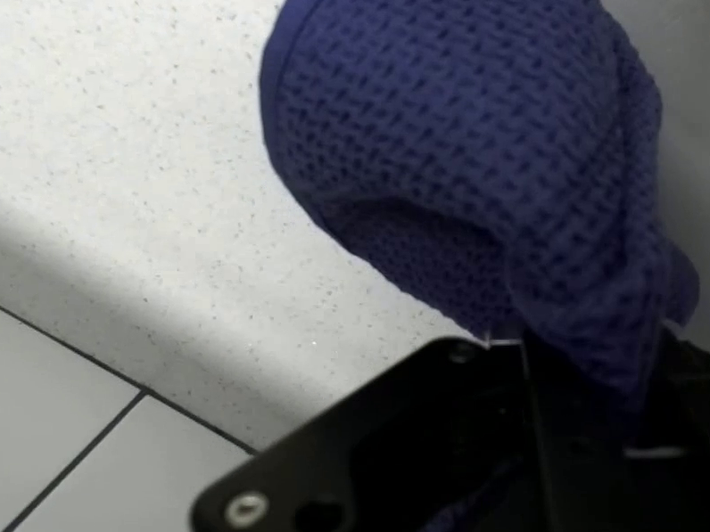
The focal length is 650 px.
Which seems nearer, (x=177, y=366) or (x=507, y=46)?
(x=507, y=46)

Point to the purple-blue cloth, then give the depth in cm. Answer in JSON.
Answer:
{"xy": [447, 75], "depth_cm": 10.9}

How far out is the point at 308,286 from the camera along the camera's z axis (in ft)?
1.302

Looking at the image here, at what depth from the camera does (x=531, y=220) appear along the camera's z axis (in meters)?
0.105

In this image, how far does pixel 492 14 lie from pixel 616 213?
0.136 feet

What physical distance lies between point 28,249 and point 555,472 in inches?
17.22

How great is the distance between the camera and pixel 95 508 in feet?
1.310

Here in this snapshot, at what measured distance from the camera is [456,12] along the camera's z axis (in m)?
0.112

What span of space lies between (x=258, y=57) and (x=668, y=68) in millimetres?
203

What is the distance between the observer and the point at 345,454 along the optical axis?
95mm

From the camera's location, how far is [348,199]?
0.428 feet

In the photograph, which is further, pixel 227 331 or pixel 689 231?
pixel 227 331

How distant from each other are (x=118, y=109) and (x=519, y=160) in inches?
12.90

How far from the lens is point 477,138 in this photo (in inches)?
4.20

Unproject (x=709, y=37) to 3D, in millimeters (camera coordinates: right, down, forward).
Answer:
(157, -102, 268)

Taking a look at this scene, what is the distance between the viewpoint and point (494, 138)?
0.347ft

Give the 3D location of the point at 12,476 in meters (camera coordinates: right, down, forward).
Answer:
(-0.188, 0.116, 0.396)

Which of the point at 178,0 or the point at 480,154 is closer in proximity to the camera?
the point at 480,154
